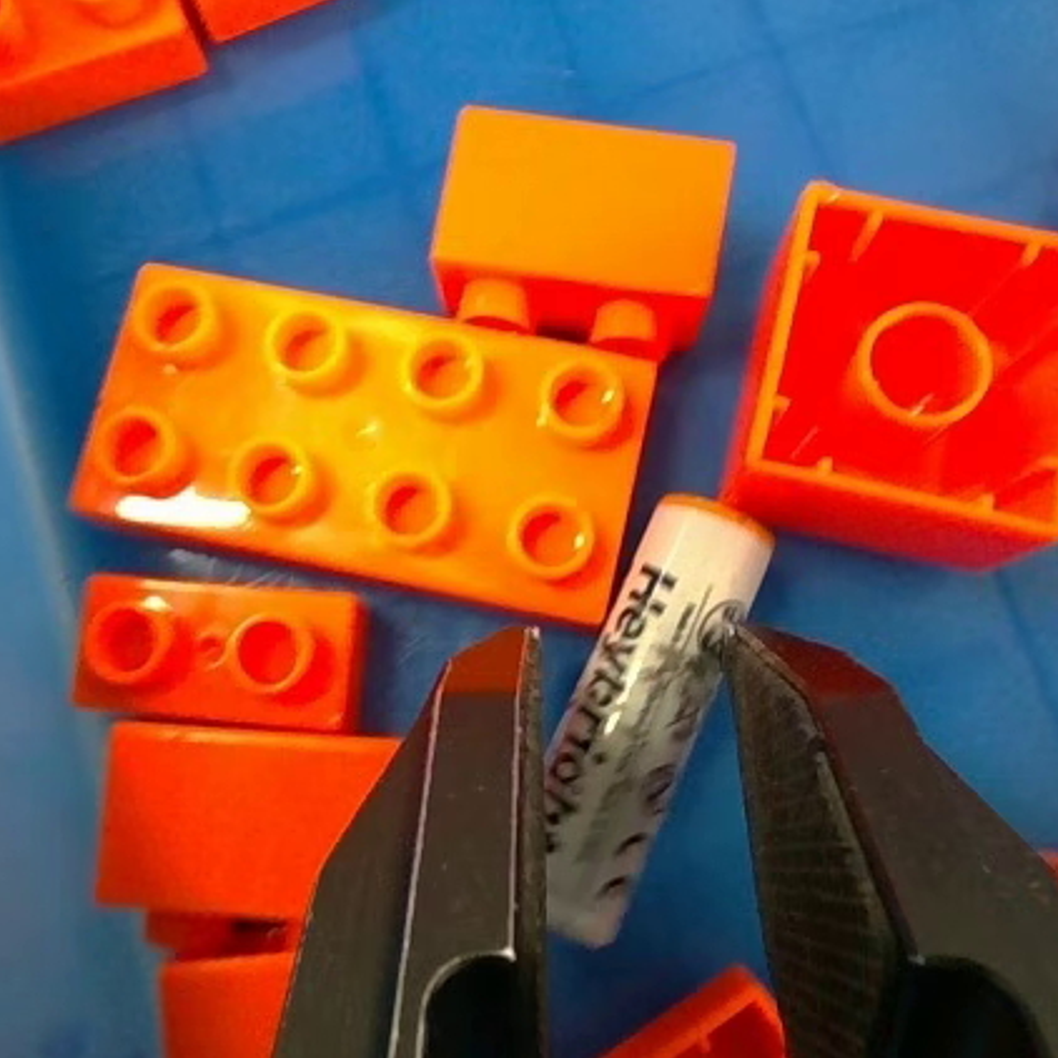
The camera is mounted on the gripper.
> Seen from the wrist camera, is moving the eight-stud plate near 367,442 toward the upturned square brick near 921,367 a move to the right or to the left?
Right.
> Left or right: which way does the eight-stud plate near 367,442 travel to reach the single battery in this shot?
Right.
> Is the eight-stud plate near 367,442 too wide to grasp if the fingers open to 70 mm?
No.
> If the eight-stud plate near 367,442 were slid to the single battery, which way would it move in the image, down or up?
Down.
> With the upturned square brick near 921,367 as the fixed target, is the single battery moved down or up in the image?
Up.
